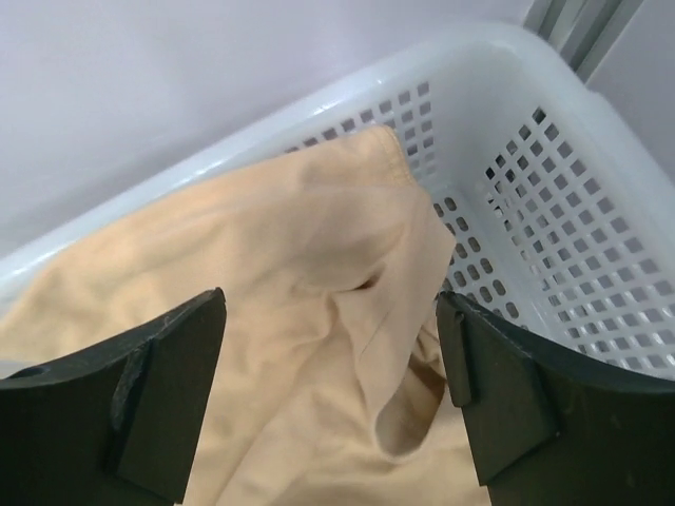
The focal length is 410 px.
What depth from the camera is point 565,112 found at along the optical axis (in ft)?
0.59

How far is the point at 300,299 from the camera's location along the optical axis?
208mm

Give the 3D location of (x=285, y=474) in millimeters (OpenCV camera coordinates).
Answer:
(-27, 113, 209)

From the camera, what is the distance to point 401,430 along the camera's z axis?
21.0 centimetres

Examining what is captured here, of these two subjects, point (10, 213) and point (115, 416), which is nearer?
point (115, 416)

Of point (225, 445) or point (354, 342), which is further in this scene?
point (225, 445)

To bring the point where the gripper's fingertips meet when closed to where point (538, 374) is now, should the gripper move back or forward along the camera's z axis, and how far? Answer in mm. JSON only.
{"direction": "back", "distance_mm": 68}

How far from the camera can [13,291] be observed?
20.6 cm

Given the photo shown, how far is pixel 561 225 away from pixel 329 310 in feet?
0.42

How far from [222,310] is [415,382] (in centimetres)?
12.2

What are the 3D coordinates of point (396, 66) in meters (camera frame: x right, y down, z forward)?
(0.027, -0.087, 0.193)

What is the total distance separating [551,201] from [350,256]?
109mm

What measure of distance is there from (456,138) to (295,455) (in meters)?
0.20

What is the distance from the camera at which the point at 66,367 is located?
7.8 centimetres

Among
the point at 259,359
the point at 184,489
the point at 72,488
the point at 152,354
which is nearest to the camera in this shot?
the point at 72,488

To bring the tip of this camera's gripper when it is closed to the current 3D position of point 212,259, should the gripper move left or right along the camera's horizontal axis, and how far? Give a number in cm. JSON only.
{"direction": "left", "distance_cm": 5.5}

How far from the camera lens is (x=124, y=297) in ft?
0.66

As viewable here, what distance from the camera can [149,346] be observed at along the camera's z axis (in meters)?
0.09

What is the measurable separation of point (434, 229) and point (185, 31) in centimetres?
13.2

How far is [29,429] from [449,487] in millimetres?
209

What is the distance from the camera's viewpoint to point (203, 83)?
186 millimetres

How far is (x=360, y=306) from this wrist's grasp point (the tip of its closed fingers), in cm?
4.4

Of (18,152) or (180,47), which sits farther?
(18,152)

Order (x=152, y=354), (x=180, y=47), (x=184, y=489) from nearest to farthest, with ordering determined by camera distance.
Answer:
(x=152, y=354) < (x=184, y=489) < (x=180, y=47)

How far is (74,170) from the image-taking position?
21.8 cm

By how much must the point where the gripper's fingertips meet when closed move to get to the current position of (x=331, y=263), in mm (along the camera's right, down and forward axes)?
(-1, -13, 42)

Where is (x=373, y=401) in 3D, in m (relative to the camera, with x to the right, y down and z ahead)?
(0.016, 0.070, 0.193)
